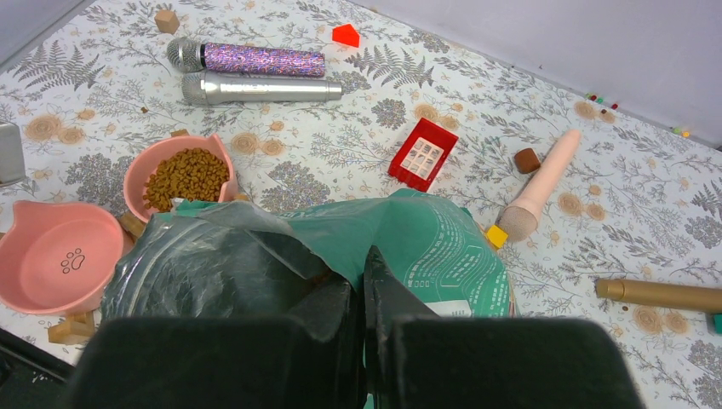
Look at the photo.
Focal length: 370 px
how far apart the pouch at (425, 238) and point (623, 115)
Measure in cm. Tell me briefly. -> About 66.6 centimeters, straight-line.
Report the depth value at point (564, 100). Measure in cm. Tell me briefly. -> About 64.9 centimeters from the camera.
How far away from the viewer does point (666, 281) sit? Measure in cm. Tell me briefly. -> I'd estimate 51.9 centimeters.
What's the camera depth reading for the pouch at (425, 238)? Measure in cm. Tell me briefly. -> Roughly 17.6 centimeters from the viewpoint.
What distance separates point (401, 307) from the camera? Measure in cm. Tell me briefly. -> Point (401, 307) sits about 8.6 centimeters away.
